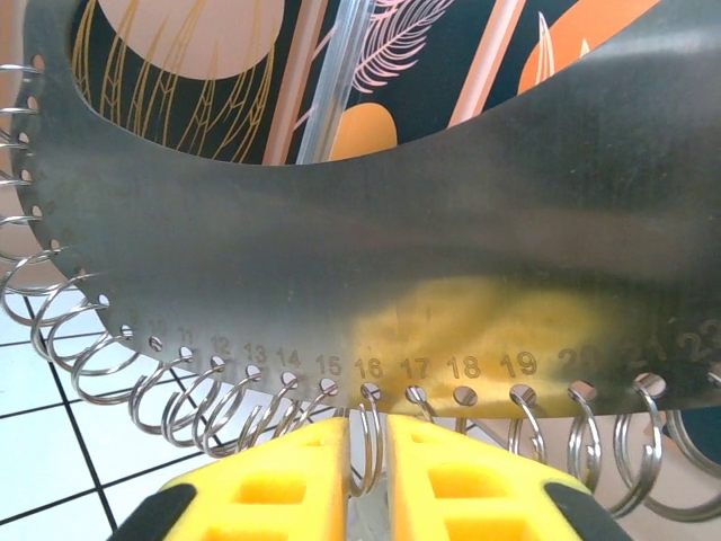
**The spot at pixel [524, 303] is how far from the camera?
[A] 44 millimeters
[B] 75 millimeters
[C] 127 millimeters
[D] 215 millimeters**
[B]

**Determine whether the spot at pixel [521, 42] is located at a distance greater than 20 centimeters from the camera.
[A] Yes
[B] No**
[A]

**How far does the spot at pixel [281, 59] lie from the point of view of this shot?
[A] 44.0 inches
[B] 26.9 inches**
[B]

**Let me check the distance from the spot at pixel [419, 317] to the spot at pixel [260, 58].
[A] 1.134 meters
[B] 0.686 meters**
[B]

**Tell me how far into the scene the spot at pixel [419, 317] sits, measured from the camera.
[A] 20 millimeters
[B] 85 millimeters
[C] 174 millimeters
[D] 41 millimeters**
[B]

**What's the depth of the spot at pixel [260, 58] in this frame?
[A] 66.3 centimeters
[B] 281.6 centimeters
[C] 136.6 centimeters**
[A]

